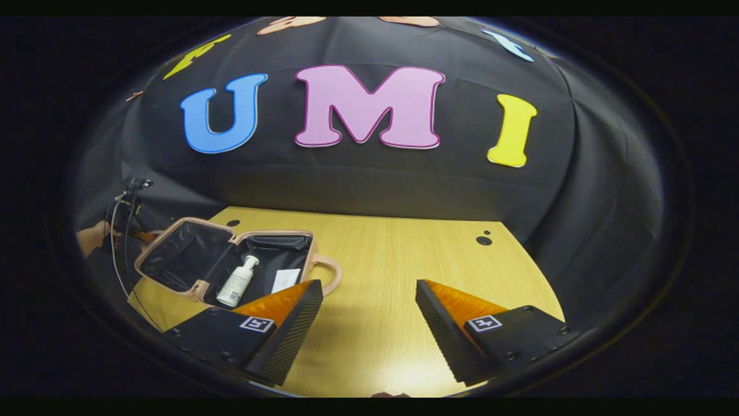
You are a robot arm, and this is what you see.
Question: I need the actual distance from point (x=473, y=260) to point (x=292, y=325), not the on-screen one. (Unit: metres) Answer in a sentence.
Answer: Point (x=473, y=260) and point (x=292, y=325) are 0.504 meters apart.

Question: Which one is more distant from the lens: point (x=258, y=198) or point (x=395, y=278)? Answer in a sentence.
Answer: Comparing point (x=258, y=198) with point (x=395, y=278), the object at greater depth is point (x=258, y=198).

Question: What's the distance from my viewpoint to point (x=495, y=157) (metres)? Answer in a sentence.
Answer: The z-distance from the camera to point (x=495, y=157) is 0.447 meters.

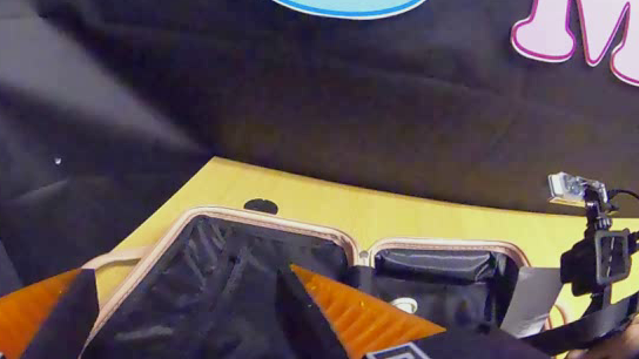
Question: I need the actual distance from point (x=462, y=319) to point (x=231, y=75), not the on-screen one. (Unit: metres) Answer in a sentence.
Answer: Point (x=462, y=319) and point (x=231, y=75) are 0.518 meters apart.

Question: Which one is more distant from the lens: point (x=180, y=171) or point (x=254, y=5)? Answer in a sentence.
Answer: Comparing point (x=180, y=171) with point (x=254, y=5), the object at greater depth is point (x=180, y=171).

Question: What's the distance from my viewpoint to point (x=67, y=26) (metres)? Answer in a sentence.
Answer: The z-distance from the camera to point (x=67, y=26) is 0.469 meters.

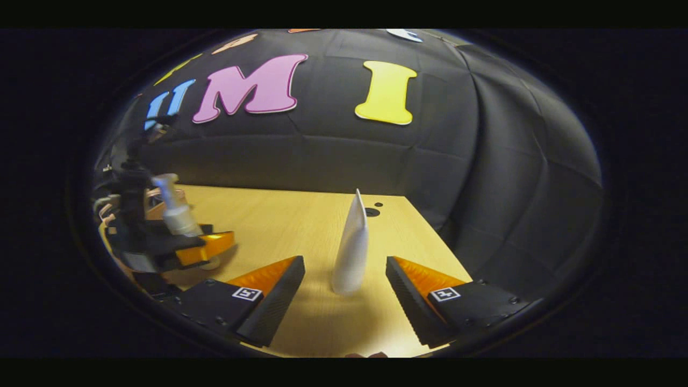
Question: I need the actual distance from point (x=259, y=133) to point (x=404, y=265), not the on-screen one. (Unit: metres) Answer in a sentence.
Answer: Point (x=259, y=133) and point (x=404, y=265) are 0.494 meters apart.

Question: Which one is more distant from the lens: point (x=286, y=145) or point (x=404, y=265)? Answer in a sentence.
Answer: Comparing point (x=286, y=145) with point (x=404, y=265), the object at greater depth is point (x=286, y=145).

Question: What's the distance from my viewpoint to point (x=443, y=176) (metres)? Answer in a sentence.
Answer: The z-distance from the camera to point (x=443, y=176) is 0.489 meters.

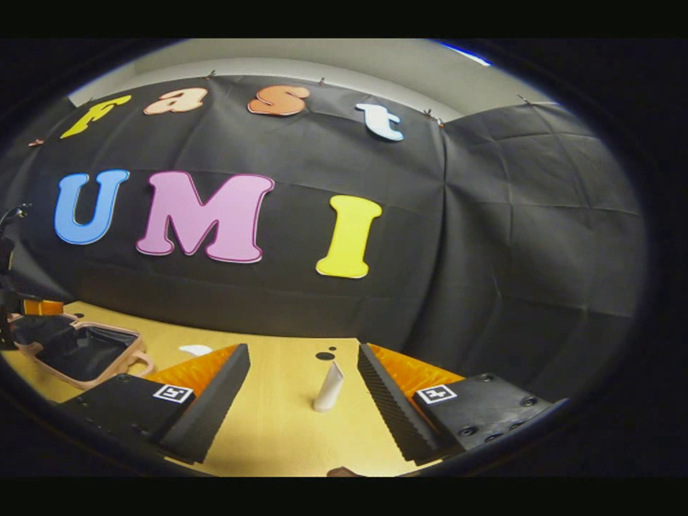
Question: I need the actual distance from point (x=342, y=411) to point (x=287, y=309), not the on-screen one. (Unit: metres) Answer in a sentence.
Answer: Point (x=342, y=411) and point (x=287, y=309) are 0.375 meters apart.

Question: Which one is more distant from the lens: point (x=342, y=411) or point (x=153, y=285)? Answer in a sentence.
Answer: Comparing point (x=342, y=411) with point (x=153, y=285), the object at greater depth is point (x=153, y=285).

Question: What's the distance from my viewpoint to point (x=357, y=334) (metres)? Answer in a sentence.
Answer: The z-distance from the camera to point (x=357, y=334) is 0.712 meters.

